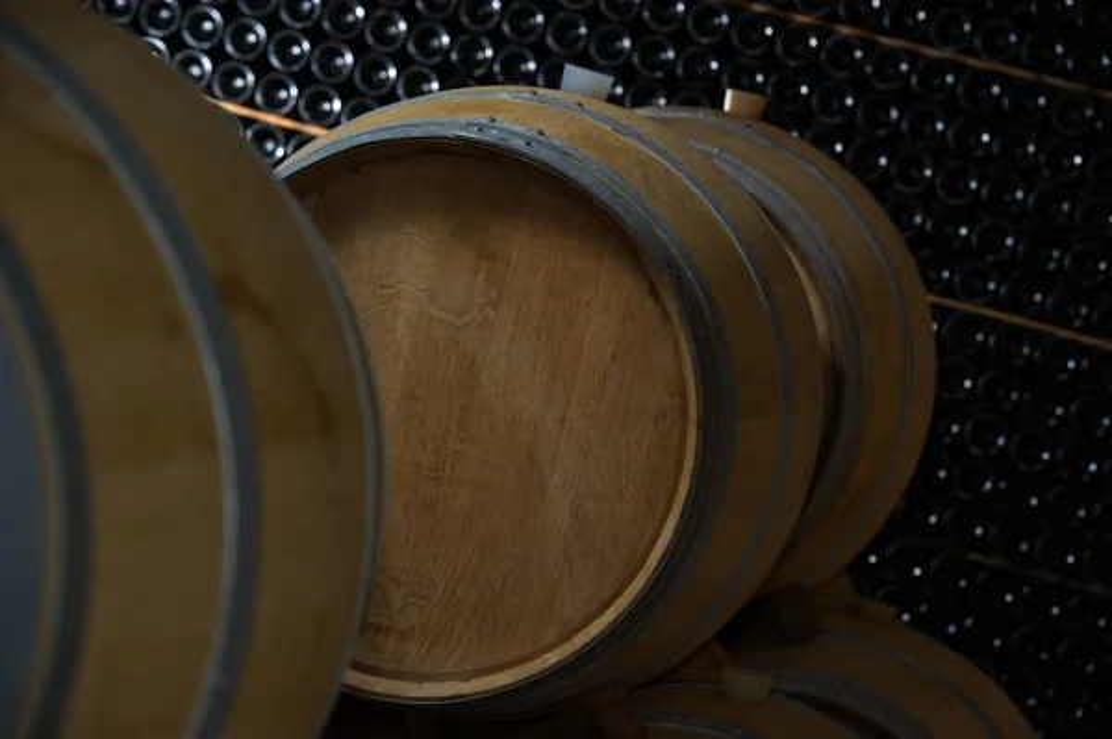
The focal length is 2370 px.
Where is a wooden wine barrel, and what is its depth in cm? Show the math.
Location: (564, 389)
Endpoints: (519, 89), (597, 684)
Apparent size = sqrt((597 - 519)^2 + (684 - 89)^2) = 600 px
True size: about 66.0 cm
Depth = focal length * true size / apparent size = 2370 * 66.0 / 600 = 260.7 cm
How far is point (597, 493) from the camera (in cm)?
259.0
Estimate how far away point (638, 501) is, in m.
2.58
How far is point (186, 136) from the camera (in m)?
1.75
